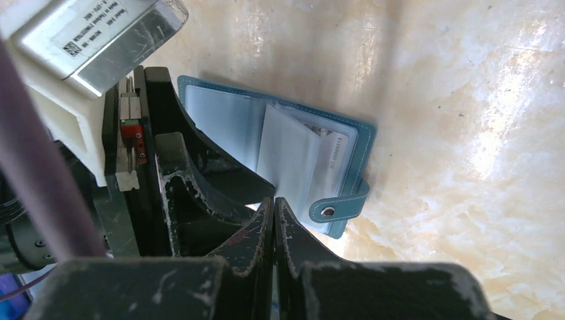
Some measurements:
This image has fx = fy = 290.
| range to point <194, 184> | 4 inches |
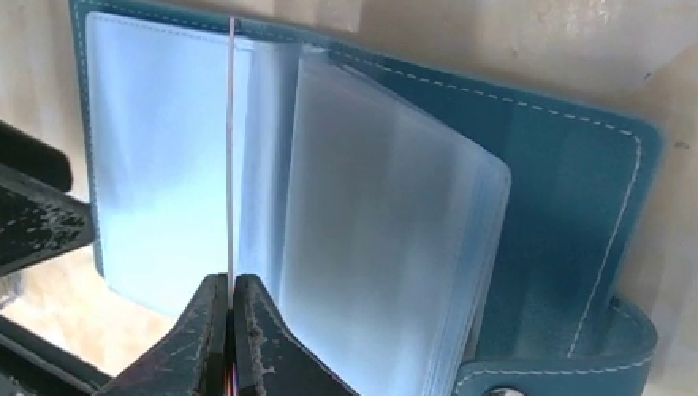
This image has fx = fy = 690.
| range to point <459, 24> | 6 inches |
